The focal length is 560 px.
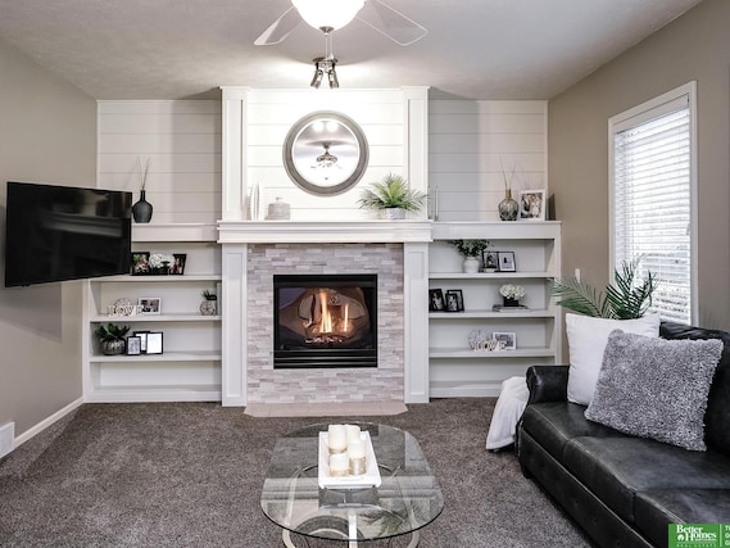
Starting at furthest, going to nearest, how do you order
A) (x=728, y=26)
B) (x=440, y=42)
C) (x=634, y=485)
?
(x=440, y=42) > (x=728, y=26) > (x=634, y=485)

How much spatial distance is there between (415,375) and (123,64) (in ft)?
10.8

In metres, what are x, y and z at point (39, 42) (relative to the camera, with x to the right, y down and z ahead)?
(-2.11, -1.50, 3.61)

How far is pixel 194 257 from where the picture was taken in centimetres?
503

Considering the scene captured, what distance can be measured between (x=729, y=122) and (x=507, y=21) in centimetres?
134

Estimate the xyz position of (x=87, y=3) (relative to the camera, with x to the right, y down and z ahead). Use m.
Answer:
(-1.52, -1.48, 3.05)

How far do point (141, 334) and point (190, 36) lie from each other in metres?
2.59

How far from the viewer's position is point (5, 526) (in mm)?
2561

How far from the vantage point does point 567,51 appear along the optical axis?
3.91m

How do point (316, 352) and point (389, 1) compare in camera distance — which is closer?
point (389, 1)

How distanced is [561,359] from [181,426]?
3148 millimetres

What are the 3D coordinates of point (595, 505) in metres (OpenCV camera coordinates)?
(0.93, 0.93, 2.30)

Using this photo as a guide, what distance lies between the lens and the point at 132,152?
496cm

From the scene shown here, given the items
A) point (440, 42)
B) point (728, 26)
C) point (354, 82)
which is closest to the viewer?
point (728, 26)

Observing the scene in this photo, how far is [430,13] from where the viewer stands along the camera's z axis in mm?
3271

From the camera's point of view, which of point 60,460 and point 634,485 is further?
point 60,460

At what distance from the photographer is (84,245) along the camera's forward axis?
3864mm

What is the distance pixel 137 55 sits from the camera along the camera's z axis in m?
3.86

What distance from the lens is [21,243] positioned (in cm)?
331

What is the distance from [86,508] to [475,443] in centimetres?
233

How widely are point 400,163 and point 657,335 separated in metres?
2.54

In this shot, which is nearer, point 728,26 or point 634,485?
point 634,485

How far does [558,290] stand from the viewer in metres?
4.14
